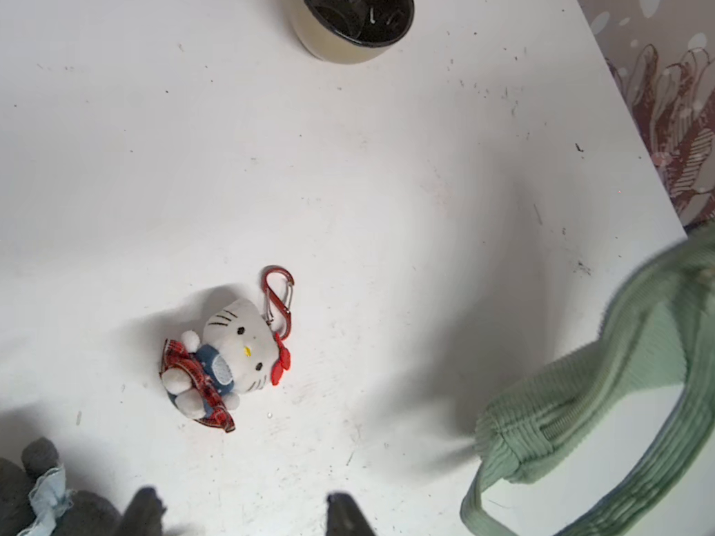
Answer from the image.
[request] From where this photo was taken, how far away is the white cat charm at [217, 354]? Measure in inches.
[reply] Close to 10.9 inches.
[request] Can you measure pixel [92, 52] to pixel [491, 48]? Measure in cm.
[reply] About 42.5 centimeters, straight-line.
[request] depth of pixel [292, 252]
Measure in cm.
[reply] Maybe 36.2 centimeters.
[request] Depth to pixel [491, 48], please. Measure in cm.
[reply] Roughly 55.6 centimeters.
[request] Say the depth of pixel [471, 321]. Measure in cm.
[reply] Roughly 43.8 centimeters from the viewpoint.
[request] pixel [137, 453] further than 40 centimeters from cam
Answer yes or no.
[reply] No
